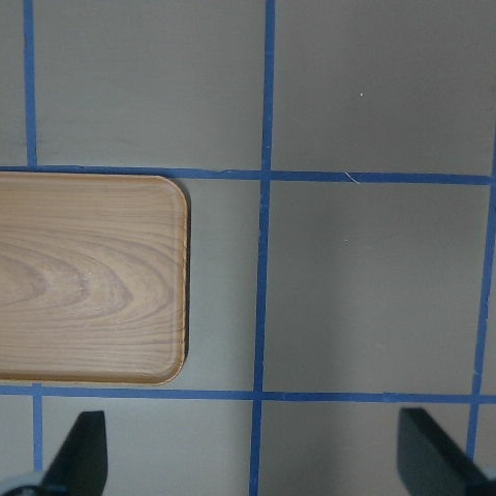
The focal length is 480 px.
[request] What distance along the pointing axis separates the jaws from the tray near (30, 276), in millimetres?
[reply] 350 mm in the pointing direction.
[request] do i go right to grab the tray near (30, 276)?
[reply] no
